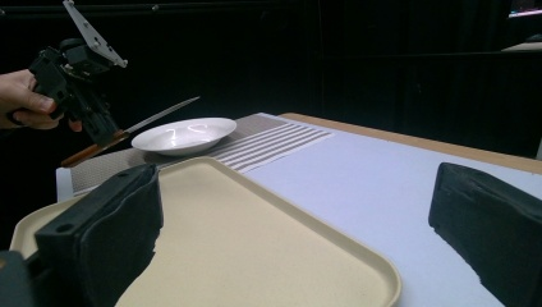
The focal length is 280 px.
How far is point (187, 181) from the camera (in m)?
0.427
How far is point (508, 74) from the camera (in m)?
1.476
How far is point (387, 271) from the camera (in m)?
0.218
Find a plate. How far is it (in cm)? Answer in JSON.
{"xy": [183, 134], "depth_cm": 63.0}
